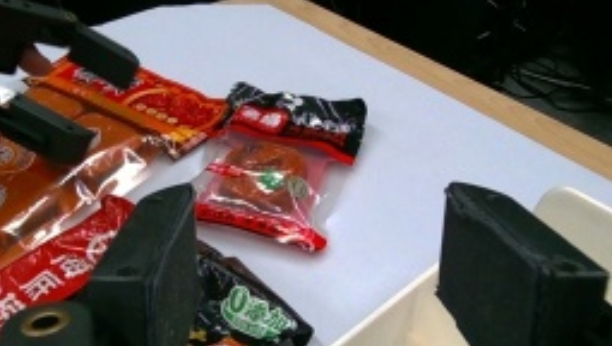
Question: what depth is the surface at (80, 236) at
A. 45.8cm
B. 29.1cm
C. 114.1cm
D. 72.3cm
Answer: B. 29.1cm

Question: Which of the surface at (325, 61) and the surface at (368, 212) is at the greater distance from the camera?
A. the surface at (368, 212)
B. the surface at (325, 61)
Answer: B. the surface at (325, 61)

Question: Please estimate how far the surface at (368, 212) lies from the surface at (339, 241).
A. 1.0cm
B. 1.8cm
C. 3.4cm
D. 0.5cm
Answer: C. 3.4cm

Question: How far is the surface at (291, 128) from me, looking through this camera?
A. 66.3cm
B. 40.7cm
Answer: B. 40.7cm

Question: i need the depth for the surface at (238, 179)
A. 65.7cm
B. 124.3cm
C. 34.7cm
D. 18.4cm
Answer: C. 34.7cm

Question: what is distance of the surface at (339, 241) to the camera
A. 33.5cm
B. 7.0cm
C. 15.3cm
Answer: A. 33.5cm

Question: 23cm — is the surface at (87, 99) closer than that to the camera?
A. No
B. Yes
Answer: A. No

